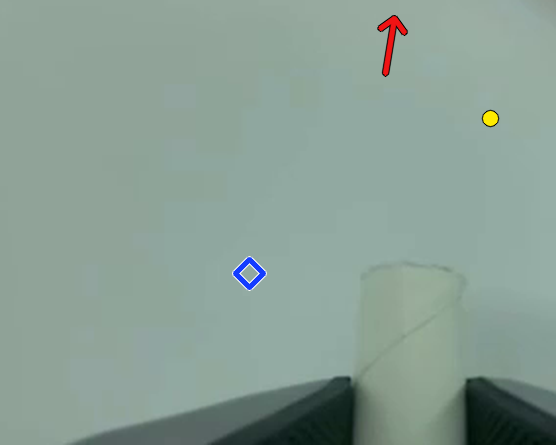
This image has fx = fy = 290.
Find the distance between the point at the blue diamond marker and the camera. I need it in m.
0.252 meters.
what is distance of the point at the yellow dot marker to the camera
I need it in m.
0.323 meters.
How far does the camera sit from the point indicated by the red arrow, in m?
0.375 meters.
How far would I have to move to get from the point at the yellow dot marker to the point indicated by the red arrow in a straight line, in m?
0.213 meters.
